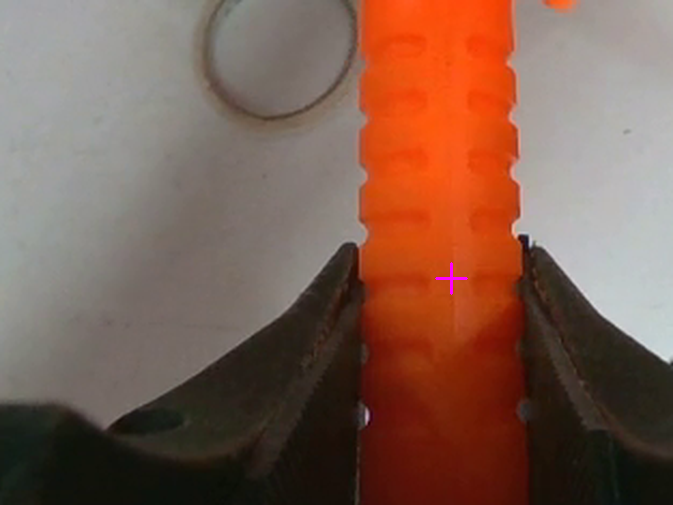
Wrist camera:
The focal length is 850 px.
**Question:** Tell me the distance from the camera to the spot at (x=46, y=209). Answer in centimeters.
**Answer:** 45.3 centimeters

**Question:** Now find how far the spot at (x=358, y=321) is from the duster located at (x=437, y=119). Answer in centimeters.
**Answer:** 3.4 centimeters

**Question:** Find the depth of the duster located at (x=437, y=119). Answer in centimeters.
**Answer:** 12.8 centimeters

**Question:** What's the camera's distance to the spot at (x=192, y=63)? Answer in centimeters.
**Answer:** 44.2 centimeters

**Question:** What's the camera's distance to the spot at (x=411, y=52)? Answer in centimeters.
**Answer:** 13.0 centimeters

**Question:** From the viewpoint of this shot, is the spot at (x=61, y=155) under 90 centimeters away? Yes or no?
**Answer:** yes

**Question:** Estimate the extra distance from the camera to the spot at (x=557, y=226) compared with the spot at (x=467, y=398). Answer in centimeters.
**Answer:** 26.2 centimeters

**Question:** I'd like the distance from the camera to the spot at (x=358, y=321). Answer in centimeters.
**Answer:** 11.7 centimeters

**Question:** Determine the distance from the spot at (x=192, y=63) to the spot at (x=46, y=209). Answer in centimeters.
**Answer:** 10.5 centimeters

